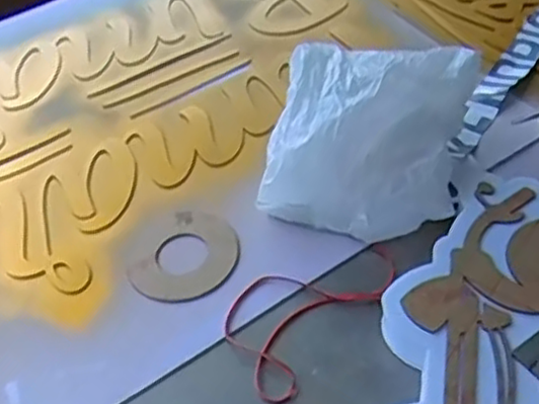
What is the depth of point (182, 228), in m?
1.03
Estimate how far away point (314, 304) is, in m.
0.96
